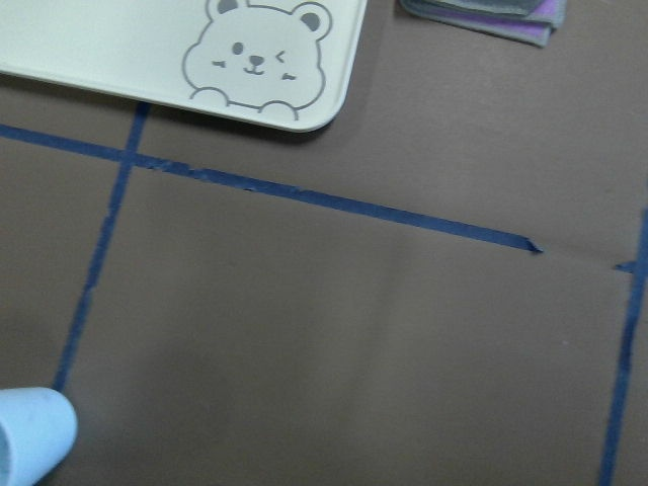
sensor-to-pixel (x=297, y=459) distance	33.2 cm.
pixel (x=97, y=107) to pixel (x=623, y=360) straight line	43.9 cm.
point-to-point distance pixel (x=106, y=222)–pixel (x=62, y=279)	5.4 cm.
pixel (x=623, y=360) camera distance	33.8 cm.
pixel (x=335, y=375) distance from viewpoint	34.0 cm.
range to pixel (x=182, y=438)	33.5 cm.
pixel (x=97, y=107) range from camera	36.7 cm.
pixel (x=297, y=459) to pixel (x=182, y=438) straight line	8.3 cm.
